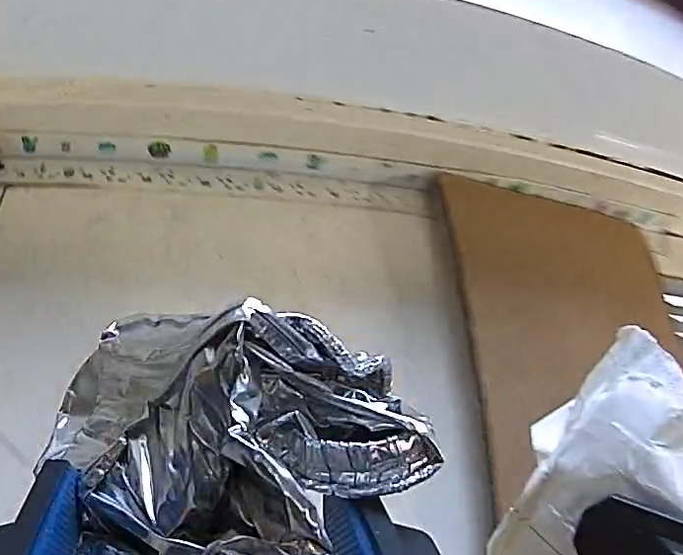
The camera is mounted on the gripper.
Question: How far from the camera would you say the surface at x=499, y=245 is?
[A] 275 mm [B] 418 mm [C] 180 mm
Answer: [A] 275 mm

Question: How far from the camera would you say the surface at x=427, y=221 is?
[A] 562 mm [B] 1112 mm [C] 284 mm [D] 143 mm
Answer: [C] 284 mm

Question: Judging by depth only, is the surface at x=423, y=342 nearer to the viewer than the surface at x=74, y=86?
[A] Yes [B] No
Answer: [B] No

Question: Which of the surface at x=64, y=515 and the surface at x=412, y=109 is at the greater distance from the camera?
[A] the surface at x=64, y=515 [B] the surface at x=412, y=109
Answer: [B] the surface at x=412, y=109

Question: How far into the scene is the surface at x=519, y=27, counting from the camera?
[A] 226 mm [B] 320 mm
Answer: [A] 226 mm

Question: Any idea how far the surface at x=64, y=515 is from the surface at x=412, y=109?
[A] 216 mm [B] 153 mm
Answer: [A] 216 mm

Question: distance the surface at x=519, y=27 and the surface at x=74, y=86
[A] 179 mm [B] 587 mm [C] 324 mm
Answer: [A] 179 mm

